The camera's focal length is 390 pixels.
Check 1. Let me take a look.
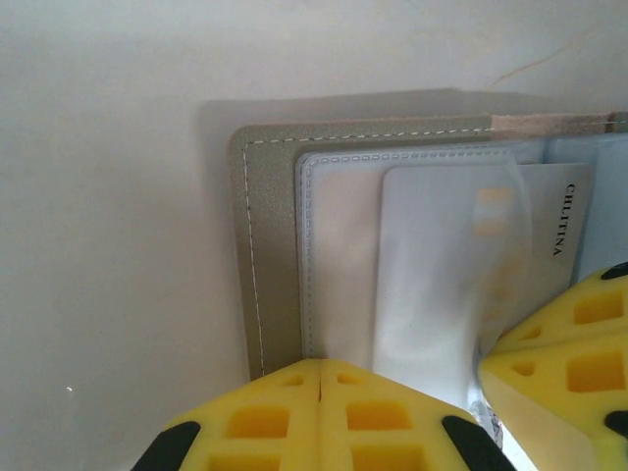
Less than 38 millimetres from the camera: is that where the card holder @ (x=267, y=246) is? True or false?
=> False.
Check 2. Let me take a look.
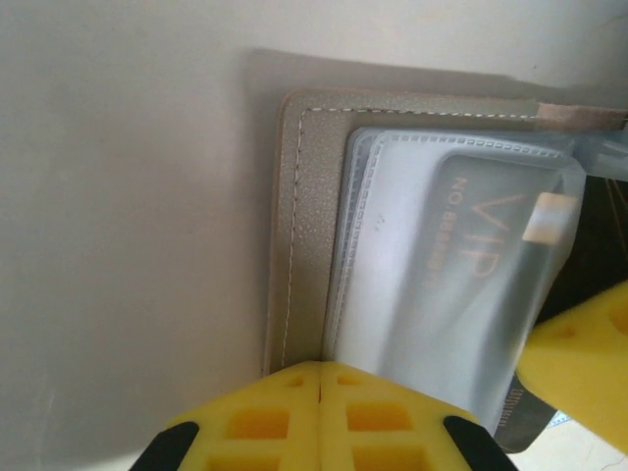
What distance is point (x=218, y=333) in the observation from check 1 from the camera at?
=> It's about 86 millimetres away.
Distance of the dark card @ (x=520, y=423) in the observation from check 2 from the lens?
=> Looks like 115 millimetres.
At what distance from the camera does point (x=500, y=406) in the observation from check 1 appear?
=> It's roughly 90 millimetres from the lens.
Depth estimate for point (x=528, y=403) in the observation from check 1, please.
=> About 76 millimetres.
